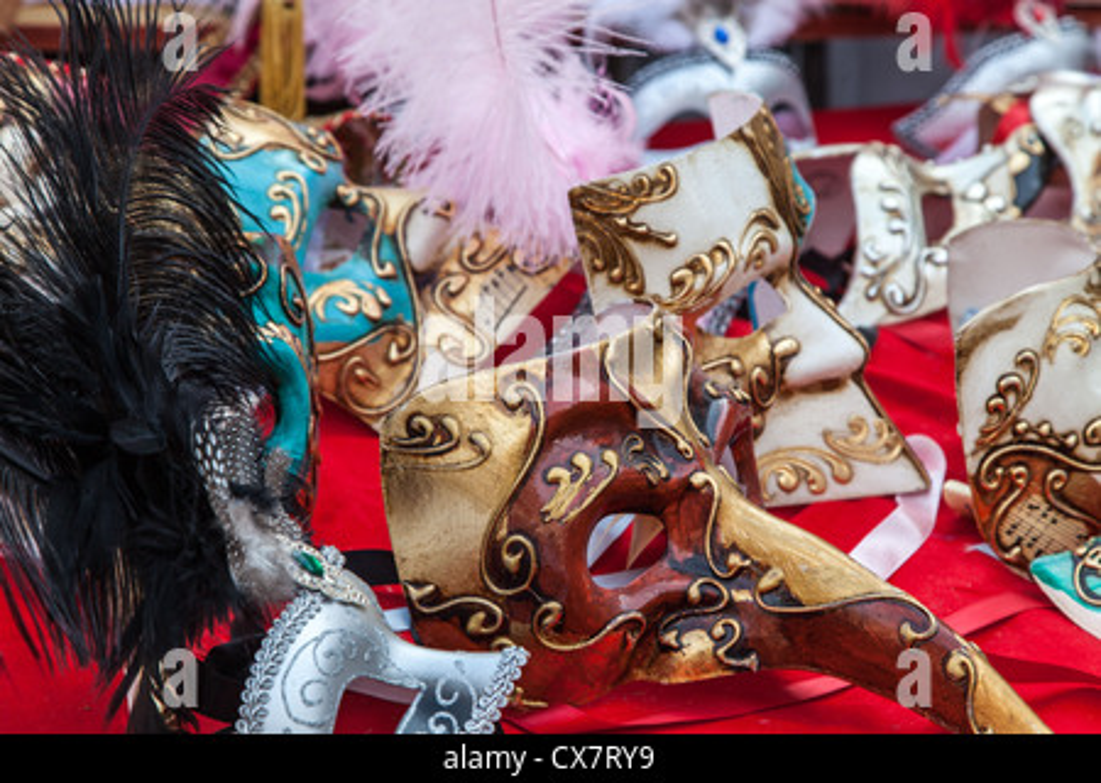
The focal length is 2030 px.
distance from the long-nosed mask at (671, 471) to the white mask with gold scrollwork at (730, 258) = 150 millimeters
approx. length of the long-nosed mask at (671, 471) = 266 millimeters
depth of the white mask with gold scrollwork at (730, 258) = 880 millimeters
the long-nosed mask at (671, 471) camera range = 763 millimeters
